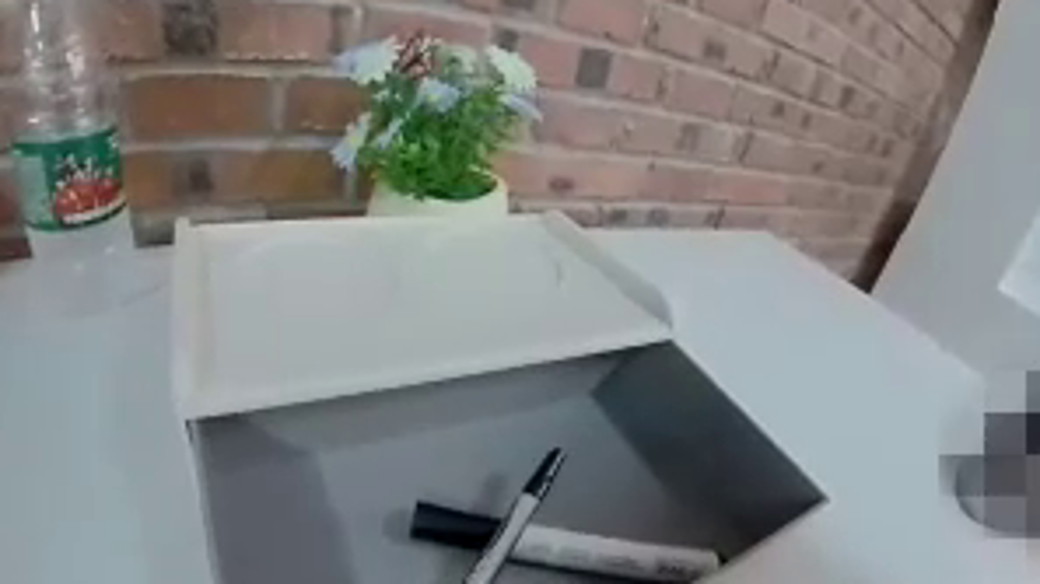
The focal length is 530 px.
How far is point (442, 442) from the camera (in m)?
0.264
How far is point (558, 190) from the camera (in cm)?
57.9
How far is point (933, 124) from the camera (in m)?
0.958
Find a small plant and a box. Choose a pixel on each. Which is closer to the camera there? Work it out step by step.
Small plant: pixel (439, 117), depth ~ 34.1 cm
Box: pixel (362, 372), depth ~ 20.2 cm
Depths: 20.2 < 34.1
Closer: box
